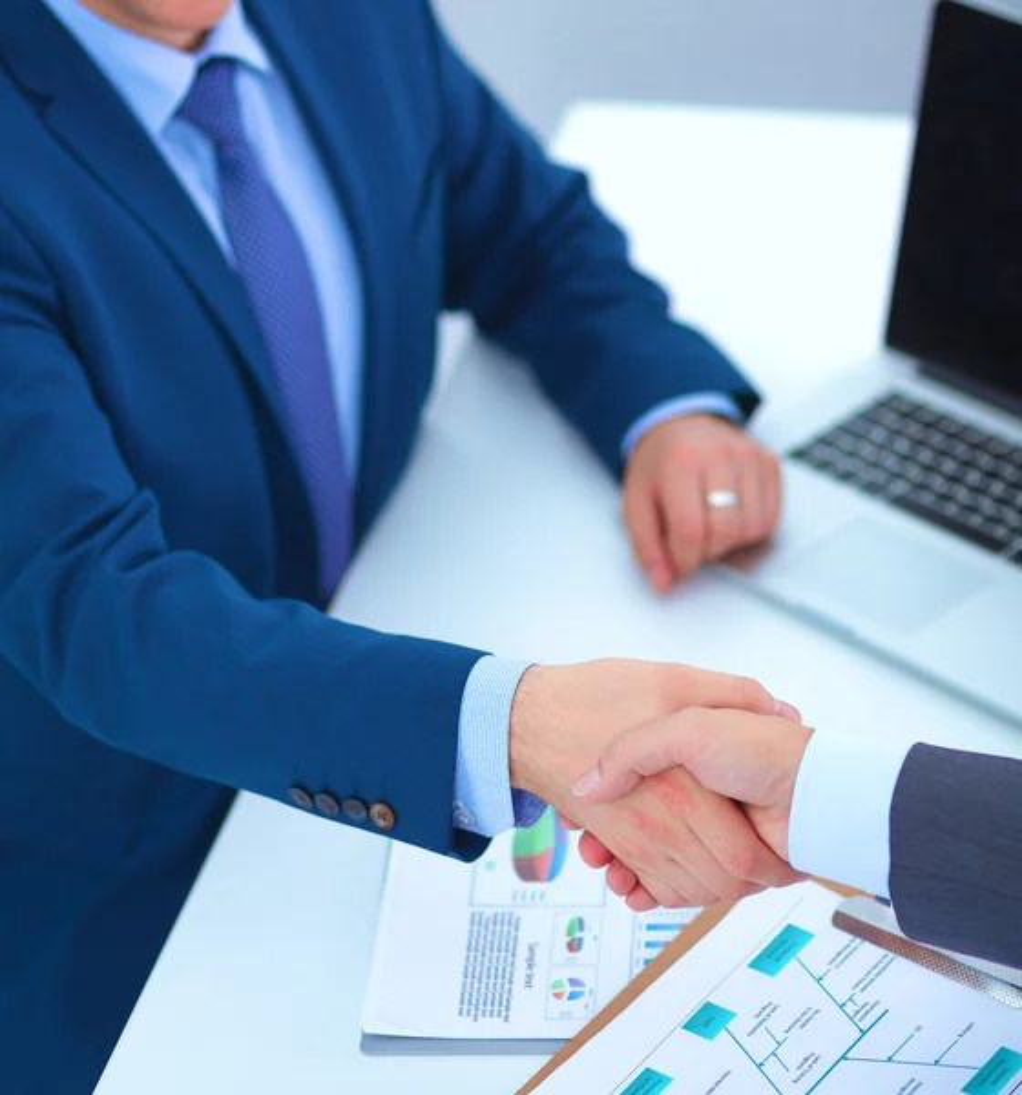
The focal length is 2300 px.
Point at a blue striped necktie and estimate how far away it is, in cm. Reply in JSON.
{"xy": [280, 311], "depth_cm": 152.9}
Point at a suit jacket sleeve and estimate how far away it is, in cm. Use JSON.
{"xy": [959, 853], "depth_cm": 120.4}
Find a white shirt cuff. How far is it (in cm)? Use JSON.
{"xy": [486, 749], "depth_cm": 128.5}
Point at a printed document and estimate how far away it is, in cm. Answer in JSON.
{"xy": [504, 942], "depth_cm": 128.0}
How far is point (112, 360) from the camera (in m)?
1.422
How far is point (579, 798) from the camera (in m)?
1.292
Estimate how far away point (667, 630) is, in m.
1.484
